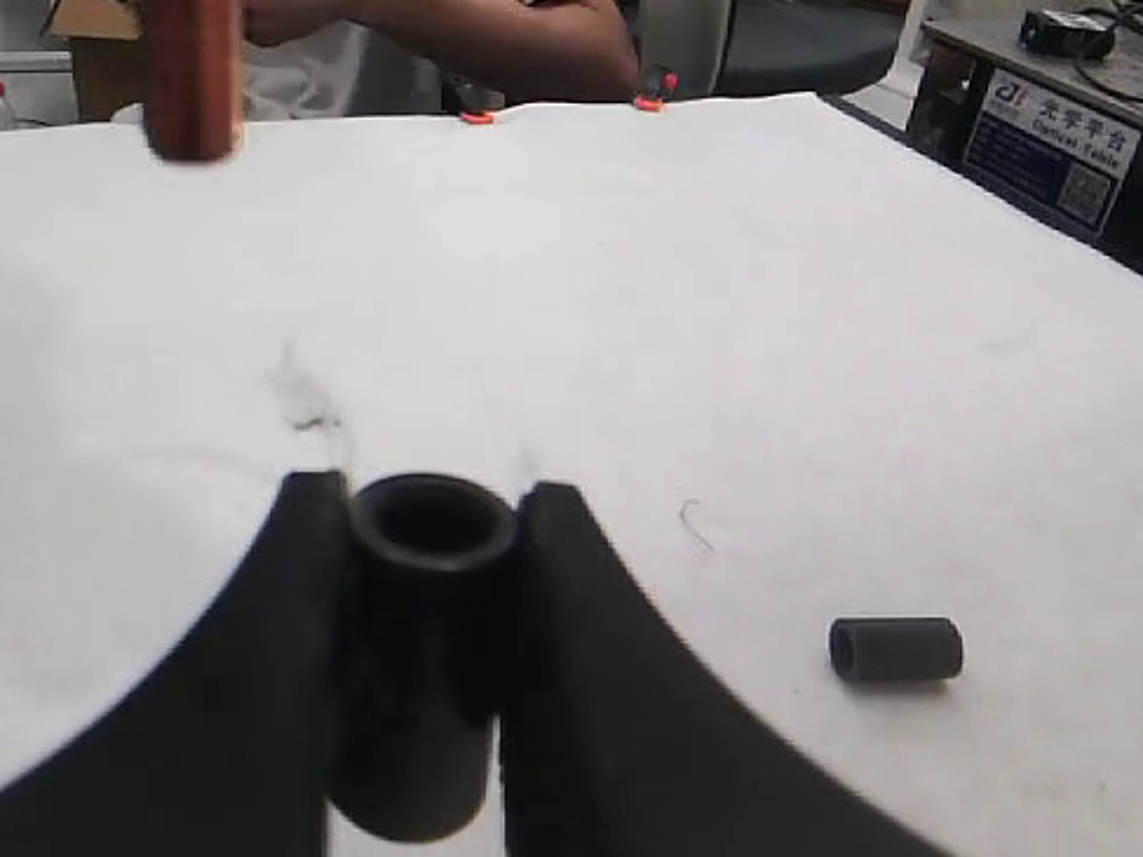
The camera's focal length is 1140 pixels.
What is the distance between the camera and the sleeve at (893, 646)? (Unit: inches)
13.1 inches
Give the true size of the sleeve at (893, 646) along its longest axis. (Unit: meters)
0.038 meters
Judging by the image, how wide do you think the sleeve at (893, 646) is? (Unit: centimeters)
1.8 centimeters
